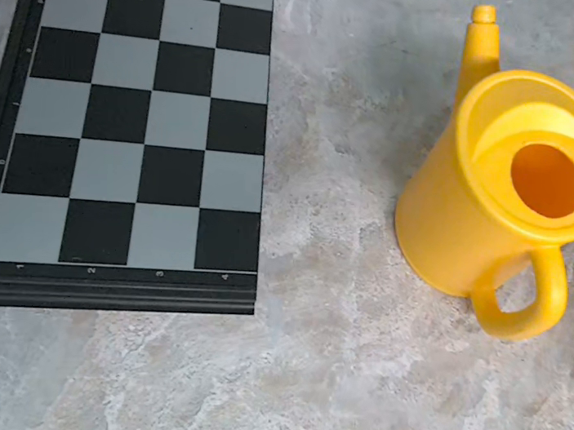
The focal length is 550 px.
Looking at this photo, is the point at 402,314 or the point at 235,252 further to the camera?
the point at 402,314

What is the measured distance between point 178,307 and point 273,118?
5.53 inches

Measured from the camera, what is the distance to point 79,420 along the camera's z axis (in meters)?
0.33

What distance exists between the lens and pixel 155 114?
35.3cm

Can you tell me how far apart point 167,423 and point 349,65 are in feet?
0.87

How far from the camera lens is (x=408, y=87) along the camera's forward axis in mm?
421

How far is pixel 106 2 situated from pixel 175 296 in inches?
7.48

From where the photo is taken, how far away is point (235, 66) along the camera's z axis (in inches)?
14.55

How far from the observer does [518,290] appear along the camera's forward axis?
374 mm

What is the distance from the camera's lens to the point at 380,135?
40.5 cm

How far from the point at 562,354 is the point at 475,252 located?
0.410ft

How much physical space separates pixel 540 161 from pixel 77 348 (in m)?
0.28

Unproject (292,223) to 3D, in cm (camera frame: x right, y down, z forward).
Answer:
(0.7, 0.5, 37.7)

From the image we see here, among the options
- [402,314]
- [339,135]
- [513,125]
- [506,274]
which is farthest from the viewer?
[339,135]

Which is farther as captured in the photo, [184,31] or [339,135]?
[339,135]

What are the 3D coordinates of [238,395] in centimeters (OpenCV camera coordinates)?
(-2.6, 10.0, 33.8)

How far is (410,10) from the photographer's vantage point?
44.6 cm

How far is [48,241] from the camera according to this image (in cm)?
32.3

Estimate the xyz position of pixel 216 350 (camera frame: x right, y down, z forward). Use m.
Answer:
(-0.040, 0.077, 0.346)

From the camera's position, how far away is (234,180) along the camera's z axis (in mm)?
343

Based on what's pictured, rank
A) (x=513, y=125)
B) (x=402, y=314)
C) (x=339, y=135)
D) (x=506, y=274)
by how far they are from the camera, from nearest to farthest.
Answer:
(x=513, y=125), (x=506, y=274), (x=402, y=314), (x=339, y=135)

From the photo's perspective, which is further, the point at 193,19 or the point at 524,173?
the point at 193,19

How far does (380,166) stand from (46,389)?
0.24 meters
